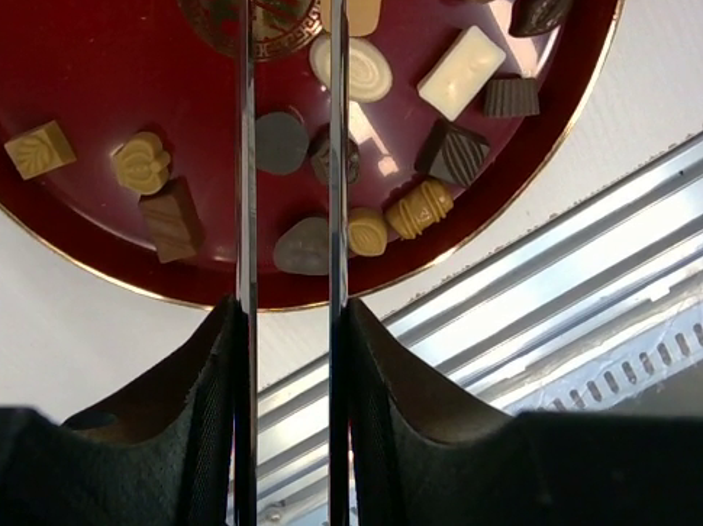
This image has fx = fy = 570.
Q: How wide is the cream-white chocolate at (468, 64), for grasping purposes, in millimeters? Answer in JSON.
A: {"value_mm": 22}
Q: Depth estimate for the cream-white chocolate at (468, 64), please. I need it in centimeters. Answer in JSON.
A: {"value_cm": 24.4}
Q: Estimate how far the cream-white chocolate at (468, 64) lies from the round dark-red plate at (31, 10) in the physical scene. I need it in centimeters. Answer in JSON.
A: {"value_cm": 19.0}
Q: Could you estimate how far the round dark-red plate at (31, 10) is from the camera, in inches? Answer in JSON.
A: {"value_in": 9.6}
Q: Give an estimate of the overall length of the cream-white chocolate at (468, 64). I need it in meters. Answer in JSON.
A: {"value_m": 0.035}
